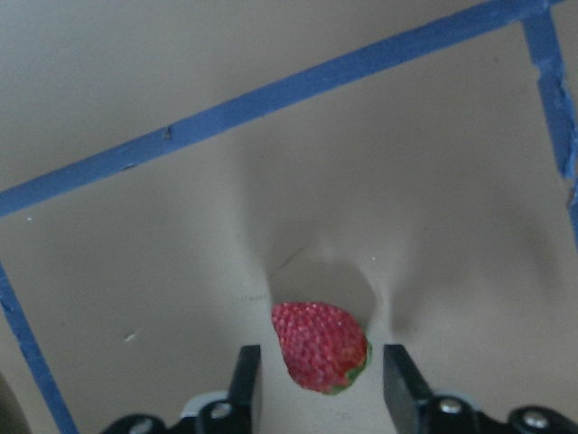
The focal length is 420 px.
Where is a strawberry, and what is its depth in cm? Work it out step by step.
Pixel: (326, 348)
Opposite edges: (311, 303), (339, 391)
Size in the image = √((339 - 311)² + (391 - 303)²) = 92 px
Physical size ≈ 3.3 cm
Depth = focal length × physical size / size in the image = 420 × 3.3 / 92 = 15.1 cm
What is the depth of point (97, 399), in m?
0.191
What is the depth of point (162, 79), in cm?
16.1
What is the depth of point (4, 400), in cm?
19.7
